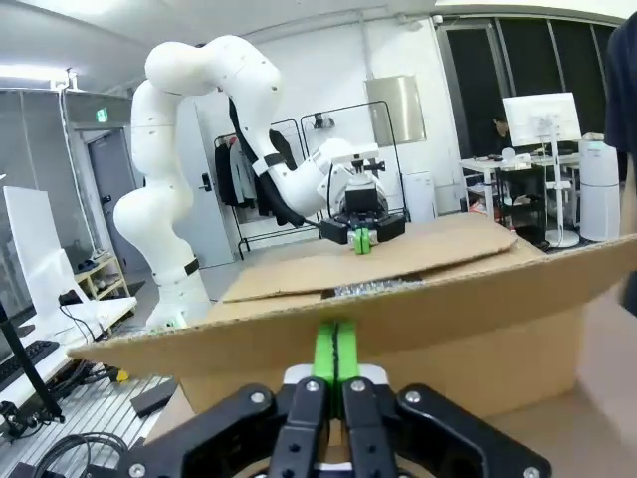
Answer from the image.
[request] Next: the grey door near (105, 197) or the monitor near (539, 119), which is closer to the camera?
A) the monitor B) the grey door
[reply] A
[request] distance from camera to the spot at (367, 15)?
A) 4.77 m B) 3.29 m C) 10.03 m D) 6.92 m
[reply] B
[request] For my depth test, please say which of the spot at (514, 184) and the spot at (145, 300) is the farther object.
A) the spot at (145, 300) B) the spot at (514, 184)
[reply] A
[request] What distance separates the spot at (431, 52) from the camera?
A) 7.41 m B) 1.69 m C) 3.54 m
[reply] C
[request] Work out how far the spot at (595, 73) is from the camera's viewpoint.
A) 3.30 m B) 1.51 m
[reply] A
[request] Find the distance between the spot at (401, 245) and the camera.
A) 0.46 m B) 0.23 m C) 1.71 m D) 0.88 m
[reply] A
[request] How far from the grey door near (105, 197) is the monitor near (539, 119)?
A) 5.15 m B) 3.52 m
[reply] A
